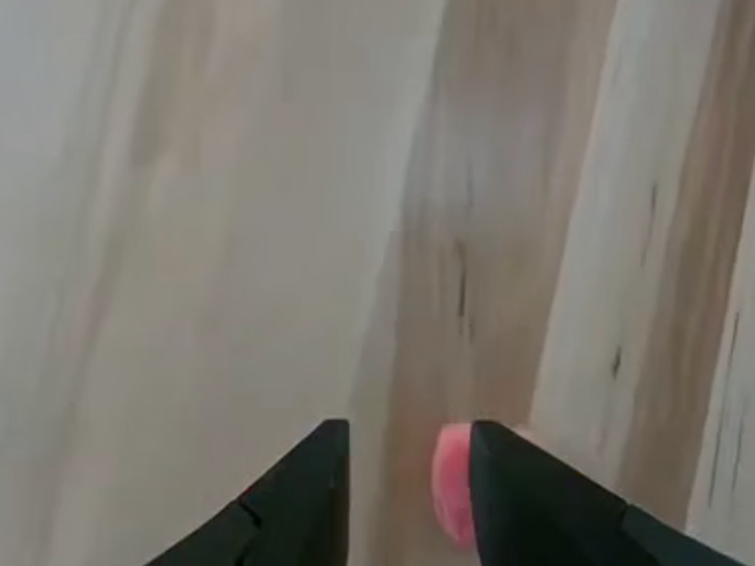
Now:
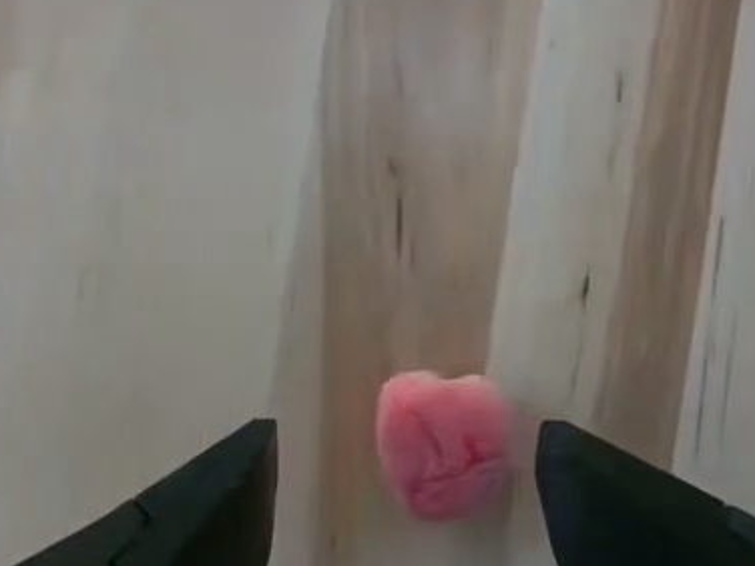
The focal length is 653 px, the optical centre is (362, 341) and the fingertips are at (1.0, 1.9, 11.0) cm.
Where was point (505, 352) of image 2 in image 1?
[544, 411]
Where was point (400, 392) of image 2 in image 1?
[456, 437]
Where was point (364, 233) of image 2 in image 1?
[432, 301]
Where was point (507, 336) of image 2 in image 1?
[547, 397]
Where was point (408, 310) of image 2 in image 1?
[465, 369]
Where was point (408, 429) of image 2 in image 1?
[459, 471]
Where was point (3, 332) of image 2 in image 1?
[129, 361]
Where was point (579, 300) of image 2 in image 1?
[611, 372]
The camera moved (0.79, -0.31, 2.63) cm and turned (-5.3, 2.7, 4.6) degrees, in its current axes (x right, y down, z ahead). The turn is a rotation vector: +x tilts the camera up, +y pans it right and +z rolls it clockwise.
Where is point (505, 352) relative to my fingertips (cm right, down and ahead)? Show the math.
Same point in image 1: (544, 411)
Lens distortion: small
Without the rotation = (544, 411) rotated by (5.3, -2.7, -4.6) degrees = (513, 337)
Shift in y = 337 - 352 = -15 px
Pixels from centre = 337 - 341 = -4 px
Depth = (focal length · move down - pixels from centre · move ahead) / shift = (653 · (-0.31) - (-4) · 2.63) / (-15) = (-202.43 - (-10.52)) / (-15) = -191.91 / (-15) = 12.8 cm
Right of the camera = (x - centre x) · depth / focal length = (505 - 362) · 12.8 / 653 = 2.8 cm
Down from the camera = (y - centre y) · depth / focal length = (352 - 341) · 12.8 / 653 = 0.2 cm
Offset = (right, down, depth) - fingertips = (2.8, 0.2, 12.8) - (1.0, 1.9, 11.0) = (1.8, -1.7, 1.8) cm
Is that point where the fingertips would close? no
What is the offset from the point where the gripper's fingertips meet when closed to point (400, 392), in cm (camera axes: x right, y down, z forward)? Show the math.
Same point in image 1: (456, 437)
Lens distortion: small
Without the rotation = (456, 437) rotated by (5.3, -2.7, -4.6) degrees = (429, 369)
Shift in x = 429 - 400 = 29 px
Pixels from centre = 429 - 362 = 67 px
Depth = (focal length · move right - pixels from centre · move ahead) / shift = (653 · 0.79 - 67 · 2.63) / 29 = (515.87 - 176.21) / 29 = 339.66 / 29 = 11.7 cm
Right of the camera = (x - centre x) · depth / focal length = (400 - 362) · 11.7 / 653 = 0.7 cm
Down from the camera = (y - centre y) · depth / focal length = (392 - 341) · 11.7 / 653 = 0.9 cm
Offset = (right, down, depth) - fingertips = (0.7, 0.9, 11.7) - (1.0, 1.9, 11.0) = (-0.3, -1.0, 0.7) cm
Is that point where the fingertips would close? maybe
